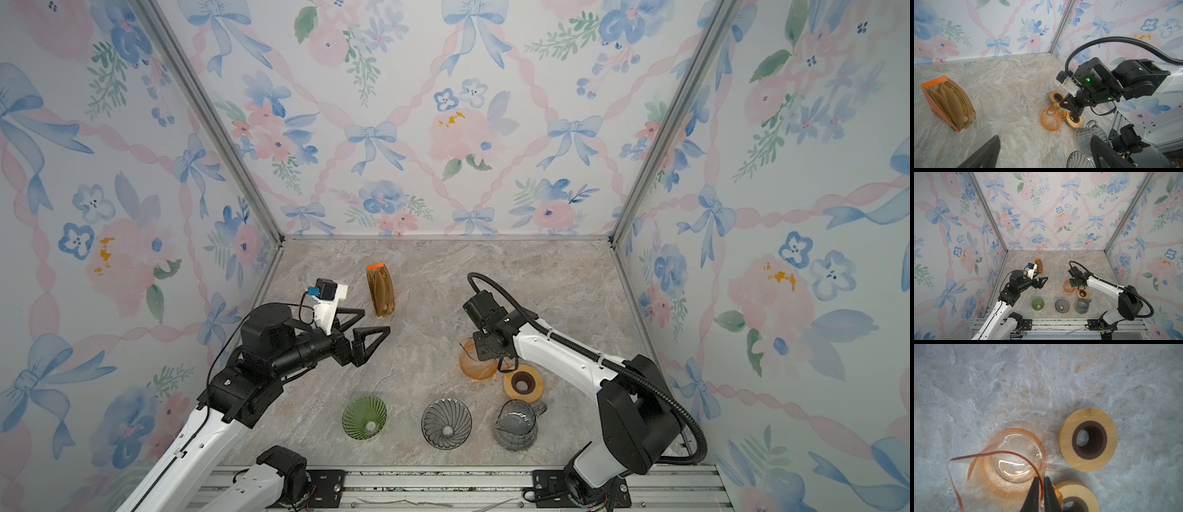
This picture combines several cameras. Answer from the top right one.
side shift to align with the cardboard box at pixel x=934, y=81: Left 30 centimeters
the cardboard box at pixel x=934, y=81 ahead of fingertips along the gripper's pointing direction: 17 centimeters
